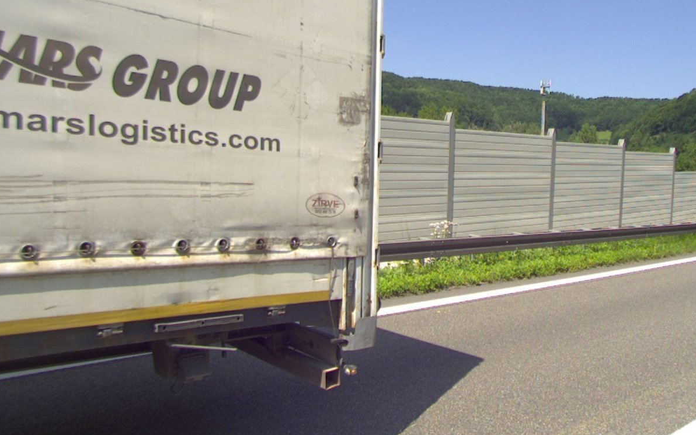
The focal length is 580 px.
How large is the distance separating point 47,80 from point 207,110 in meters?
0.65

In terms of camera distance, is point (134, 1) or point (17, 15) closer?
point (17, 15)

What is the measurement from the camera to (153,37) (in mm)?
2611

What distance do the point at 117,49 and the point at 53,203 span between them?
67 centimetres

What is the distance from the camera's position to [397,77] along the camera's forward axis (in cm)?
351

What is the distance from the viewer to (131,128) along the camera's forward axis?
8.38 feet

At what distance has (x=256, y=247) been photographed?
2.90 meters

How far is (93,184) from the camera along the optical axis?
8.10 feet

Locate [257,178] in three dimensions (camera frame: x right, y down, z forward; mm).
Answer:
(-445, -187, 2929)

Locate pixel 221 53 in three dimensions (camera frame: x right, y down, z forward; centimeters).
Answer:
(-60, -76, 279)

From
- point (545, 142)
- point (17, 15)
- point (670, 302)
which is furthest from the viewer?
point (545, 142)

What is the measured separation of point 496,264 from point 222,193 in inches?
332

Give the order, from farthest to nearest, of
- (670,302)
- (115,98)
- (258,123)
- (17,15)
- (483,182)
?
(483,182) → (670,302) → (258,123) → (115,98) → (17,15)

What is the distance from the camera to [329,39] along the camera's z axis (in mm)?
3124

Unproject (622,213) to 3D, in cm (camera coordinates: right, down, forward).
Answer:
(861, -10, 1763)

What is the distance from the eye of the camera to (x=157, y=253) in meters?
2.60

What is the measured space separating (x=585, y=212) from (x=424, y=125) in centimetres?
695

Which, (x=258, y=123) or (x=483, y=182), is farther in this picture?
(x=483, y=182)

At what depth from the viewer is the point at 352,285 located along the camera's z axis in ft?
26.6

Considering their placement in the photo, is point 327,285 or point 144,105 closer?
point 144,105

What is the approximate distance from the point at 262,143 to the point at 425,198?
964 centimetres

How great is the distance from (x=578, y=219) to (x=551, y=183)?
5.99 feet

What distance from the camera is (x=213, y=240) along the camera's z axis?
9.18 ft
